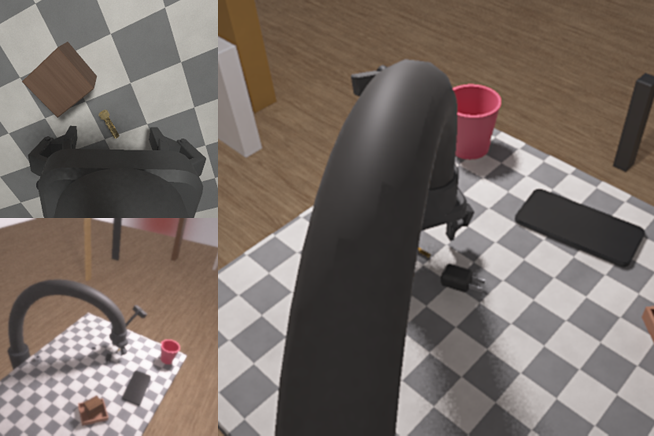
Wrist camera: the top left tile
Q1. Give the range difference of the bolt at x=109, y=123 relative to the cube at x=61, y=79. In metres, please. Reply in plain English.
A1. Seen from the camera, the bolt at x=109, y=123 lies further off than the cube at x=61, y=79 by about 0.047 metres.

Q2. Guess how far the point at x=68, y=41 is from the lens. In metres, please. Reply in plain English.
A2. The point at x=68, y=41 appears at a camera distance of 0.172 metres.

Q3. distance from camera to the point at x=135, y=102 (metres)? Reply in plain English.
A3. Looking through the camera, the point at x=135, y=102 is about 0.193 metres away.

